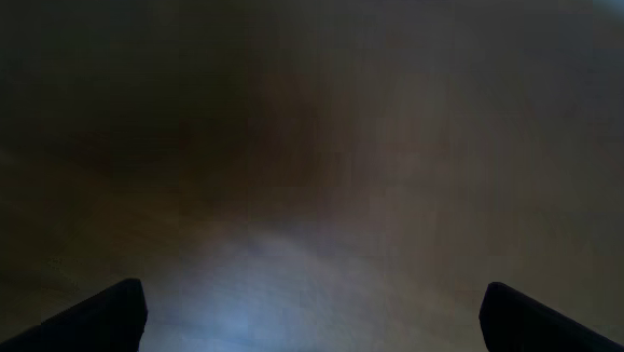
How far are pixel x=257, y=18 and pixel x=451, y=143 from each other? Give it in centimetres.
Around 20.1 cm

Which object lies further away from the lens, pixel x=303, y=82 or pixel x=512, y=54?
Pixel x=512, y=54

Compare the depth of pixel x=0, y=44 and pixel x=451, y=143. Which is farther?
Pixel x=451, y=143

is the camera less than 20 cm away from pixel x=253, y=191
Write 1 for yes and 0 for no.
0

